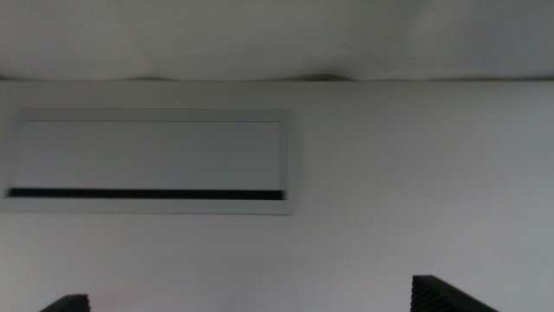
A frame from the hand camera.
Q1. How far back from the lens is the panel at (147, 160) in inches?
A1. 18.1

Q2. Checking: how far is the spot at pixel (531, 148) from my camera right now in inches?
A2. 16.7

Q3. How much distance lies between the spot at pixel (497, 187) and the panel at (147, 160), point to point in inches?
A3. 15.2

Q4. Compute the depth of the spot at pixel (183, 232) in camera coordinates. In inches, please.
A4. 16.7

Q5. So how far is the spot at pixel (251, 230) from the spot at pixel (531, 148) in inches?
A5. 12.4

Q6. how far is it the spot at pixel (183, 232) to the spot at pixel (241, 252)
In inches, please.
A6. 2.6

Q7. what is distance of the spot at pixel (365, 99) to the camera
In inches, please.
A7. 18.2

Q8. Along the viewing direction, how far away is the spot at pixel (251, 230) in inches?
A8. 16.5

